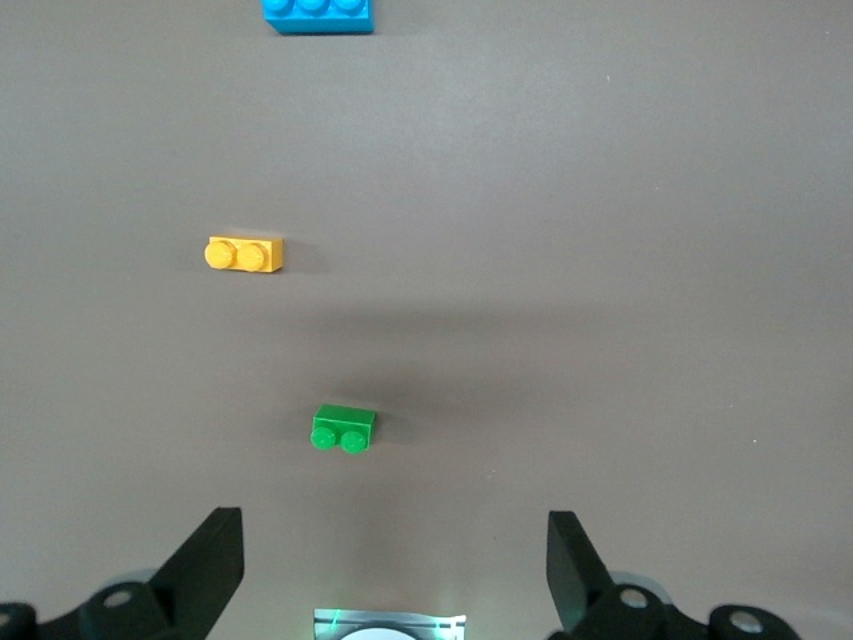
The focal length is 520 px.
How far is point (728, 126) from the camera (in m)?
0.50
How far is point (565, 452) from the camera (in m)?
0.59
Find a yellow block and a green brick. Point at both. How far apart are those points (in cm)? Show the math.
Yellow block: pixel (244, 251), depth ≈ 50.2 cm
Green brick: pixel (344, 430), depth ≈ 54.4 cm
Difference in the image plane ≈ 20.4 cm
Depth difference = 54.4 - 50.2 = 4.2 cm
Total distance = sqrt(difference in the image plane^2 + depth difference^2) = sqrt(20.4^2 + 4.2^2) = 20.8 cm
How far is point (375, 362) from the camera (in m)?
0.57
